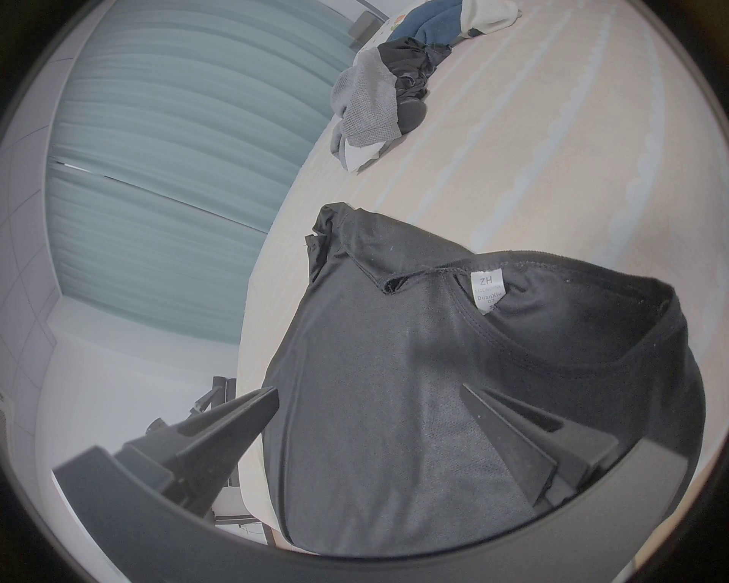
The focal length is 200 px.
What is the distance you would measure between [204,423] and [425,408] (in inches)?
5.35

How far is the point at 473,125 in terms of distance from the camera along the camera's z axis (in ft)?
0.502

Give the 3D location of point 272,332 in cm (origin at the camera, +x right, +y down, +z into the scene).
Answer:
(-24.4, 10.9, 48.7)

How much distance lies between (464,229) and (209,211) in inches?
70.28

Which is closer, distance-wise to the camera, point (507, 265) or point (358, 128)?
point (507, 265)

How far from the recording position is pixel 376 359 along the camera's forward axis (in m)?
0.183

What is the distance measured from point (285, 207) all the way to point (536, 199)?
1090 mm

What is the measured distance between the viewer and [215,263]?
5.057 ft

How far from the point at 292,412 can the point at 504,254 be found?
356mm

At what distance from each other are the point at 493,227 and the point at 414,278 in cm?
7.6

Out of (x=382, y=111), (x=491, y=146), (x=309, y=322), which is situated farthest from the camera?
(x=309, y=322)

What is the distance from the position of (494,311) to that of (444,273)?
4.8cm

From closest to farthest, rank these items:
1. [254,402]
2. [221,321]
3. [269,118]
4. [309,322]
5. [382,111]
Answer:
[254,402] → [382,111] → [309,322] → [269,118] → [221,321]

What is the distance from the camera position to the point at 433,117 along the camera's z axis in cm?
20.7

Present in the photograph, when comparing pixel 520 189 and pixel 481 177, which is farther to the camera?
pixel 481 177

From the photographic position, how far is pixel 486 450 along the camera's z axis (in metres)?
0.087

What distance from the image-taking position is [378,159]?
0.942 feet

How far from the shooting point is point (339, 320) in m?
0.248

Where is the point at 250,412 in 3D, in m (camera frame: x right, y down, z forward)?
(-0.048, 0.051, 0.067)

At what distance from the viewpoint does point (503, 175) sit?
12.3 centimetres

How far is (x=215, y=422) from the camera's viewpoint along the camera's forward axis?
52 millimetres

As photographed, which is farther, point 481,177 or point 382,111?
point 382,111

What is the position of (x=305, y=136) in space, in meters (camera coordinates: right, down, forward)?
(-0.405, -1.080, 1.120)
